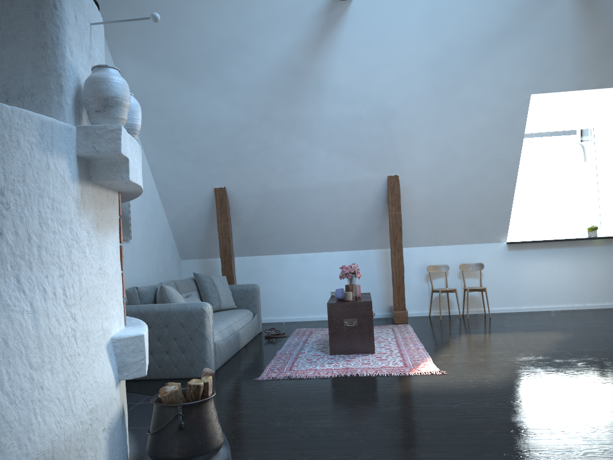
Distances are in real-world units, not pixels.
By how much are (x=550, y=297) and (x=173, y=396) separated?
6035 mm

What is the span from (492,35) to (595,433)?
13.7ft

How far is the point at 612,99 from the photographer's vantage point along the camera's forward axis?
634 centimetres

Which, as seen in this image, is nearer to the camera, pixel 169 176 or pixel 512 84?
pixel 512 84

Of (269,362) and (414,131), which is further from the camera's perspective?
(414,131)

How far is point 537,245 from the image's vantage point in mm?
7196

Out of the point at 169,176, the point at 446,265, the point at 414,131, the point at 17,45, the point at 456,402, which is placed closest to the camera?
the point at 17,45

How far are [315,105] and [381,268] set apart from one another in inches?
99.9

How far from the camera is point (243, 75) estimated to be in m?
5.89

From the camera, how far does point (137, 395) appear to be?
3.97 meters

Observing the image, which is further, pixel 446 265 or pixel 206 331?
pixel 446 265

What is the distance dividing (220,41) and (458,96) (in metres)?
2.68

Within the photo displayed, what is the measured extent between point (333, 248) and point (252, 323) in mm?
1813

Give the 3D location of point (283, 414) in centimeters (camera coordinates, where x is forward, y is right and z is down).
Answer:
(329, -14, 114)

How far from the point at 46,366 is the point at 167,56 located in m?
4.62

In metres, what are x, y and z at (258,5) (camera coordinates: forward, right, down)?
(5.41, -0.49, -2.29)

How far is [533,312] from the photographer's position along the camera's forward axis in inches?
279

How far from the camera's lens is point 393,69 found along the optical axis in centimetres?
578

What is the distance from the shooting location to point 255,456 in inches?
104

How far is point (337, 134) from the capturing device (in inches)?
248

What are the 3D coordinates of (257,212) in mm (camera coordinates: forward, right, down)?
(7083, -651, -236)

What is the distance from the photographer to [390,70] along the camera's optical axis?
19.0 ft

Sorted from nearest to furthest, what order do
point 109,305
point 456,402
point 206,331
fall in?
1. point 109,305
2. point 456,402
3. point 206,331
